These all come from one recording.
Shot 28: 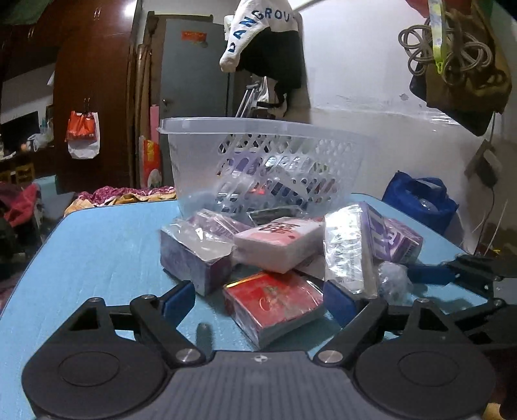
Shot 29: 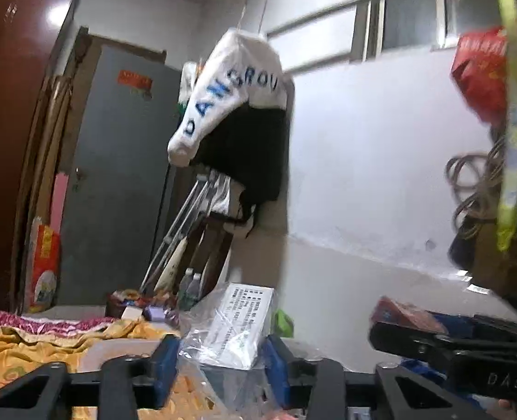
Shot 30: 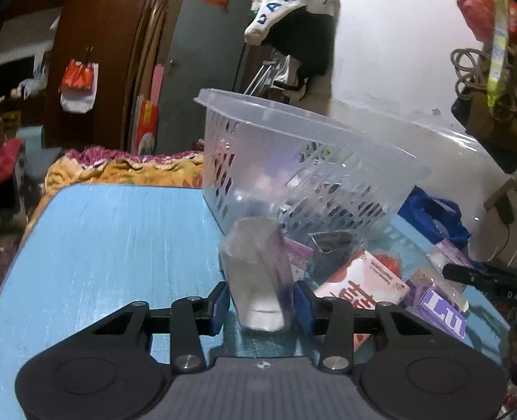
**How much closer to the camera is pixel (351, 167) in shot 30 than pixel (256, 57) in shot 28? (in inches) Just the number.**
31.5

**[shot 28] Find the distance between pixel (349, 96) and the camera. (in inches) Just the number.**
36.0

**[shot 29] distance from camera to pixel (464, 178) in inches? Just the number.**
22.8

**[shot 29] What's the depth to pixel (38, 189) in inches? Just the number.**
81.0

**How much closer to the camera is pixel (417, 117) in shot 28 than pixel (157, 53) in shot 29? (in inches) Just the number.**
76.5

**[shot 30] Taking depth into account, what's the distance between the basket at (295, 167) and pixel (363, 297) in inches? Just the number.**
4.2

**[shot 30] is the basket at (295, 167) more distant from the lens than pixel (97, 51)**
no

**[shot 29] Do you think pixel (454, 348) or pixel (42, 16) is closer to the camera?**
pixel (454, 348)

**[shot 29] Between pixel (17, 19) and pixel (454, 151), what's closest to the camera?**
pixel (454, 151)

